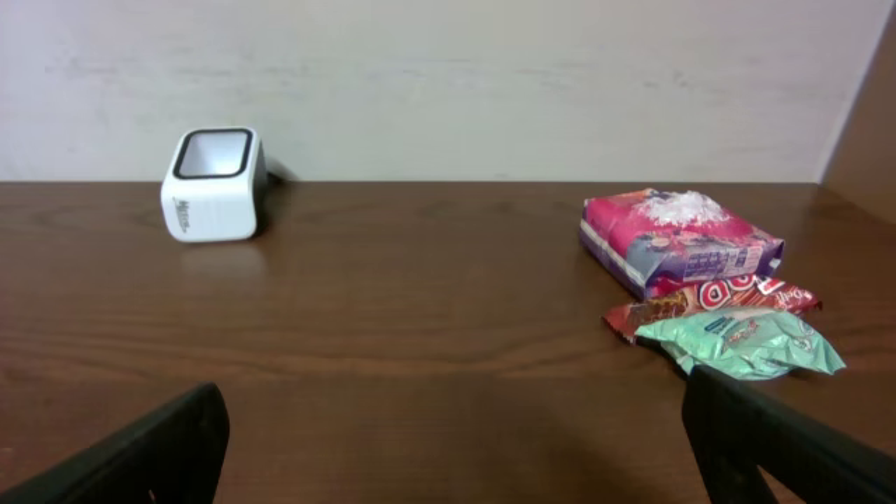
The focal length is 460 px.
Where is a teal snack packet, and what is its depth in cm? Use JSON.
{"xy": [753, 342], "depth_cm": 30.8}
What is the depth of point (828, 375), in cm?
32.8
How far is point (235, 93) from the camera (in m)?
0.546
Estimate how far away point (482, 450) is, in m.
0.274
